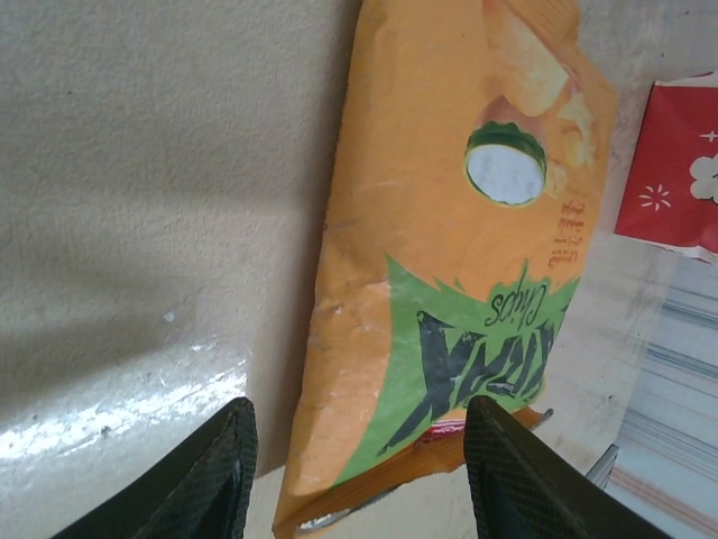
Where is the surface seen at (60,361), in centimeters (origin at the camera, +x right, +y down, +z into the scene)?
(-6.0, 1.9, 8.8)

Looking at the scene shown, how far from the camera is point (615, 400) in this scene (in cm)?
55.6

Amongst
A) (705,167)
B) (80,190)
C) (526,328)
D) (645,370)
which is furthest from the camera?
(645,370)

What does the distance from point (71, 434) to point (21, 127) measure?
0.063 meters

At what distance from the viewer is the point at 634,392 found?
703 millimetres

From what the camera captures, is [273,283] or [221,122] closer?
[221,122]

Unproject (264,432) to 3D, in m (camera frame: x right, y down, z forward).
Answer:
(-0.028, 0.051, 0.134)

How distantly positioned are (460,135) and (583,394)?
0.398 meters

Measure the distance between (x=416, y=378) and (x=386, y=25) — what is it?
98 mm

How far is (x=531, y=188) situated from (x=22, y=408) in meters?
0.145

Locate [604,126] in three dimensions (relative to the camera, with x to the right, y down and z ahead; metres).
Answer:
(0.100, -0.056, 0.174)

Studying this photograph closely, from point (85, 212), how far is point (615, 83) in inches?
11.16

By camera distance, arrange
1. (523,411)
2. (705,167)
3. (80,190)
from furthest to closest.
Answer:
(705,167), (523,411), (80,190)

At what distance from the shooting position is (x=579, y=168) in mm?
160

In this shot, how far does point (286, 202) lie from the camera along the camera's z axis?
4.55 inches

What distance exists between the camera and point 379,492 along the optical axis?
13.9 centimetres

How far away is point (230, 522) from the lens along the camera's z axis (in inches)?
3.22

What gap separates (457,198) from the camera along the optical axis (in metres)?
0.122

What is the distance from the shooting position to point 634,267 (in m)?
0.420

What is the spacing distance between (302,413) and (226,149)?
73 millimetres

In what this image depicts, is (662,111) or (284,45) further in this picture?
(662,111)

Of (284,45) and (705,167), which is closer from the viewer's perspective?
(284,45)

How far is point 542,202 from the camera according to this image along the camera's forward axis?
0.482 feet
